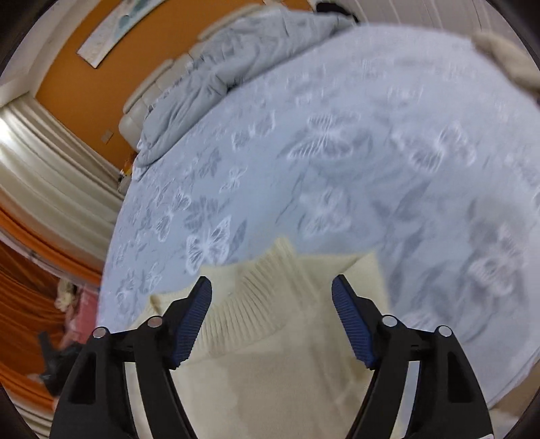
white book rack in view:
No
